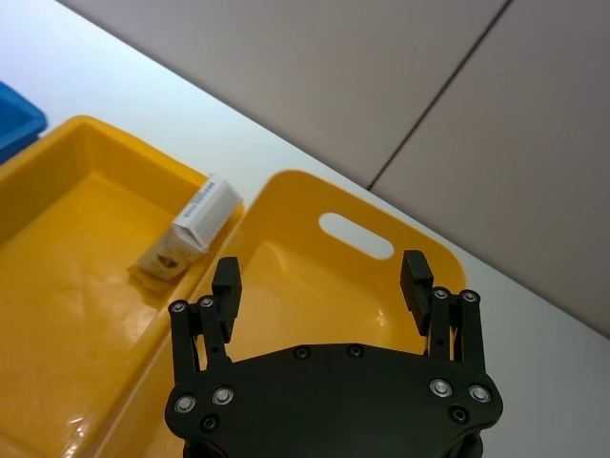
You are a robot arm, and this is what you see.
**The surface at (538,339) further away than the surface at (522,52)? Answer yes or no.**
yes

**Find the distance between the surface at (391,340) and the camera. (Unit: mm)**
I'd say 388 millimetres.

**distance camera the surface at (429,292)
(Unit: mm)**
About 158 millimetres from the camera.

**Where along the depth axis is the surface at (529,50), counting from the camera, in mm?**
It's 312 millimetres away.

